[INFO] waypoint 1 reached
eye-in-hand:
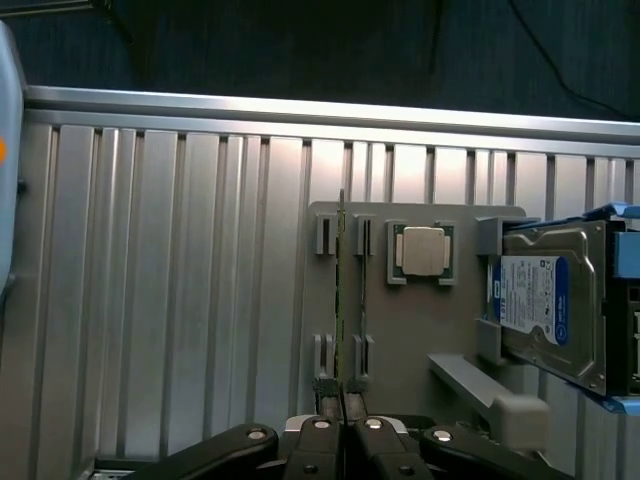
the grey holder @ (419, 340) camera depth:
36.6 centimetres
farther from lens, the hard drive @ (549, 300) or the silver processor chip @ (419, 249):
the silver processor chip
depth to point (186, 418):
36.4 centimetres
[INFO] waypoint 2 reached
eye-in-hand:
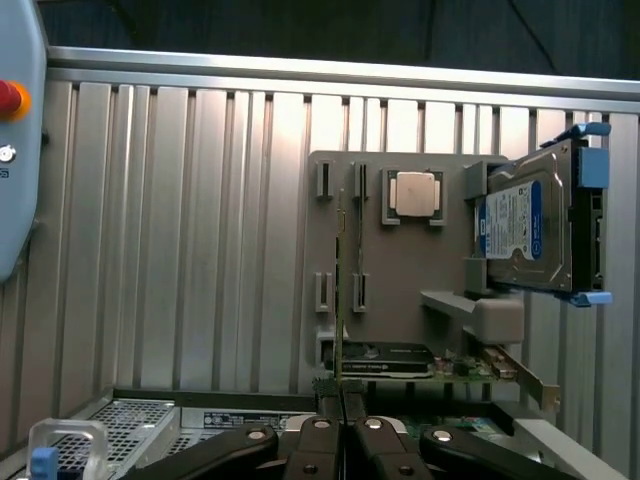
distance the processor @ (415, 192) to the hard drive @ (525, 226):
11.2 centimetres
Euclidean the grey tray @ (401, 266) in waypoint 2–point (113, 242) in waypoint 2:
29.2 centimetres
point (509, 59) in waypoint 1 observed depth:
127.2 centimetres
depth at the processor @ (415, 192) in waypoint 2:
38.7 centimetres
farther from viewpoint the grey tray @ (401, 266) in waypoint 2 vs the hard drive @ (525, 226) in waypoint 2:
the grey tray
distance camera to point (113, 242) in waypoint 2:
39.7 centimetres
